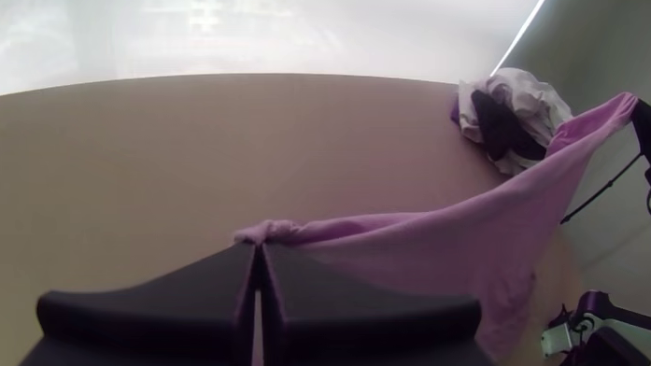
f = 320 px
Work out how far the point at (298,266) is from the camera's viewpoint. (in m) 0.074
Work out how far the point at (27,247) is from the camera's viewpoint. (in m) 0.252
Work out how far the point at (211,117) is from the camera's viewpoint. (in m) 0.463
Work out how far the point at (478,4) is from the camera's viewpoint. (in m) 0.788
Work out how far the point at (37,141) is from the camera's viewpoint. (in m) 0.321
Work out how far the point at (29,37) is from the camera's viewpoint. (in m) 0.382
